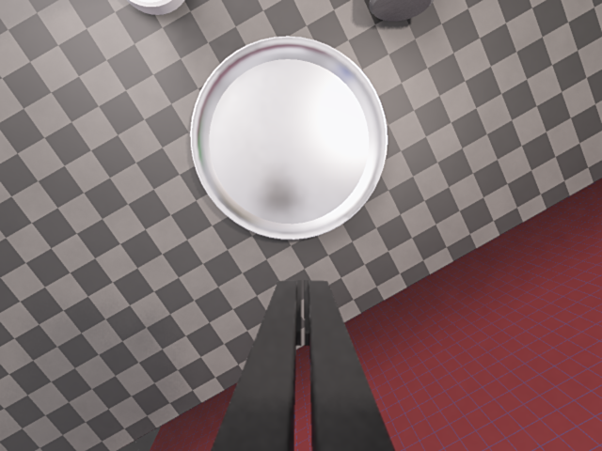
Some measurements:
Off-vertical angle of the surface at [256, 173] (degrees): 90 degrees
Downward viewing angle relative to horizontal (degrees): 80 degrees
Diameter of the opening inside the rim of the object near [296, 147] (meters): 0.247 m
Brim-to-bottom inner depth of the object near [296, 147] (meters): 0.020 m
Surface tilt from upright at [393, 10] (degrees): 0 degrees
